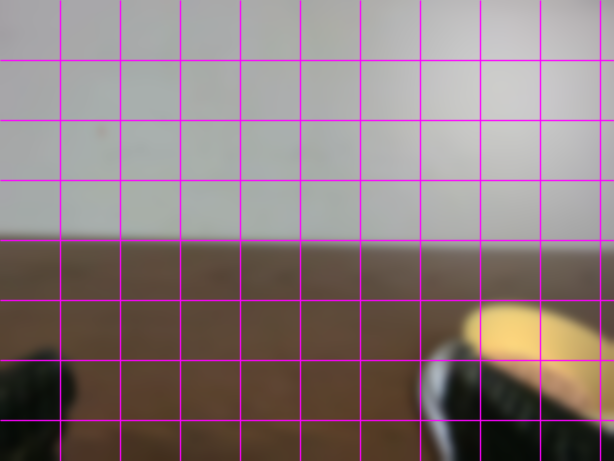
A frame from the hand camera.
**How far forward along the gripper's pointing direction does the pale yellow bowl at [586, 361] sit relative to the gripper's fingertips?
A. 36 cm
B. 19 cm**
B

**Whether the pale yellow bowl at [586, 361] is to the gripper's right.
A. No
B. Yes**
B

